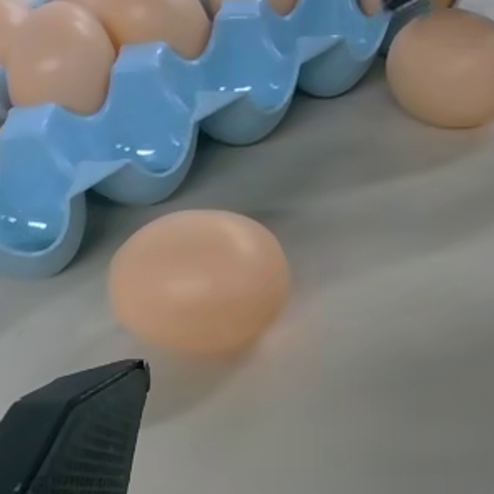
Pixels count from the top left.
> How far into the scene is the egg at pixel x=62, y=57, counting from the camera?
Approximately 8 inches.
